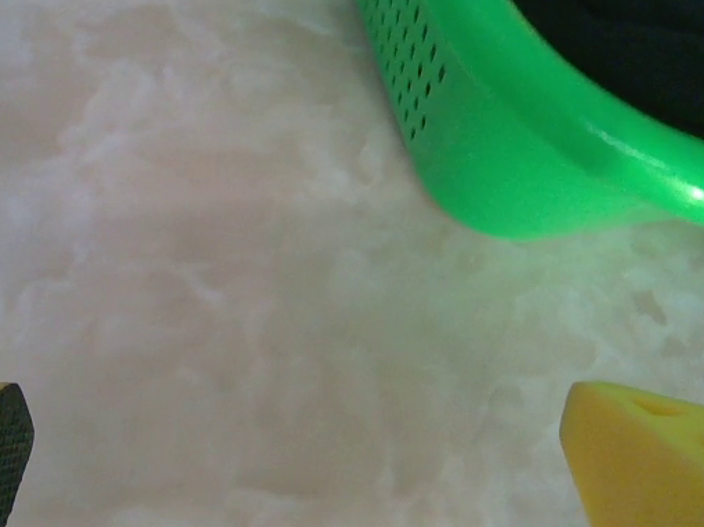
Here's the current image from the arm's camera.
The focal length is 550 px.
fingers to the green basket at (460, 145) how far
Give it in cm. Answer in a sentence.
The Euclidean distance from the gripper fingertips to the green basket at (460, 145) is 9.3 centimeters.
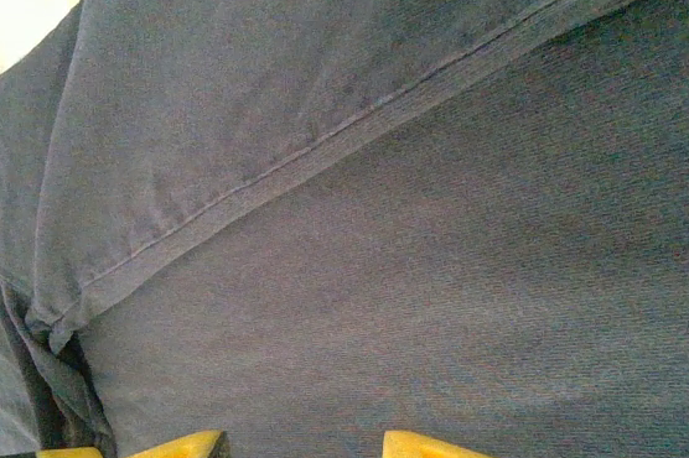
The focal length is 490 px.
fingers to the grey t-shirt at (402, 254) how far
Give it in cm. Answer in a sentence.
The Euclidean distance from the gripper fingertips to the grey t-shirt at (402, 254) is 7.3 centimeters.
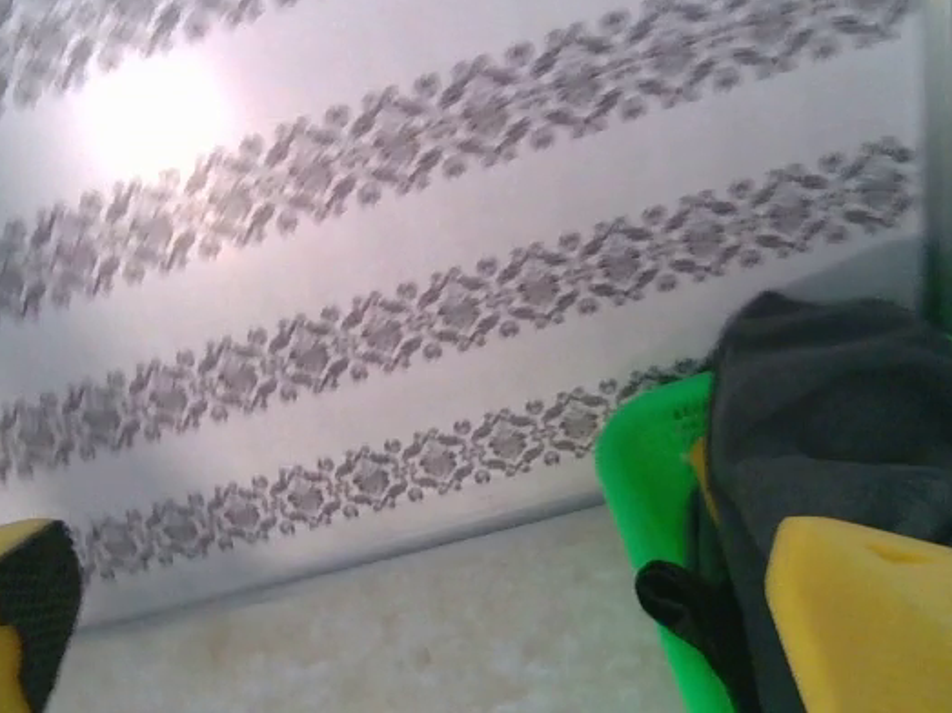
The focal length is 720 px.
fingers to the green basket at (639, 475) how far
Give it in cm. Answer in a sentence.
The Euclidean distance from the gripper fingertips to the green basket at (639, 475) is 43.8 centimeters.
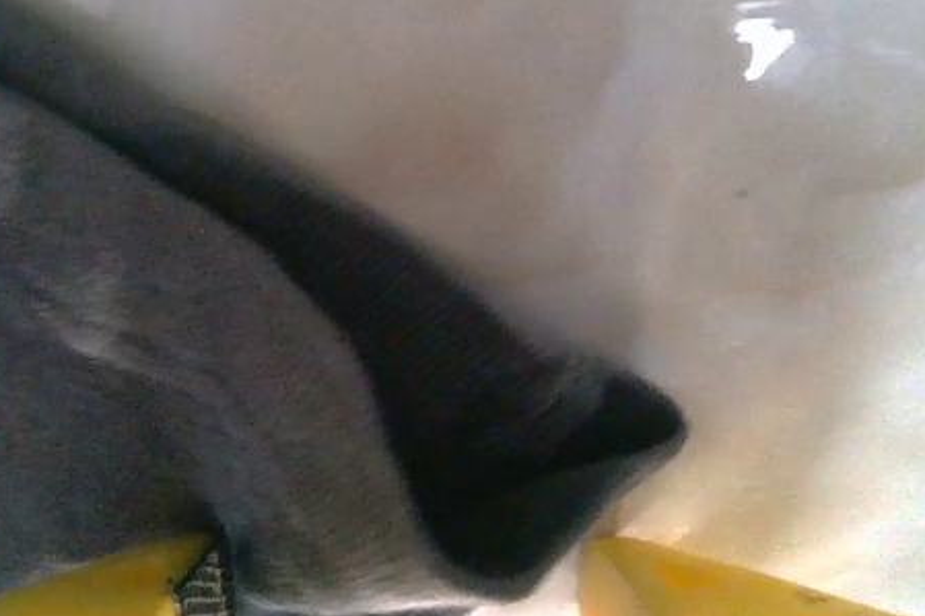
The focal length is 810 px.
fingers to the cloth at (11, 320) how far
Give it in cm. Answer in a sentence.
The Euclidean distance from the gripper fingertips to the cloth at (11, 320) is 5.1 centimeters.
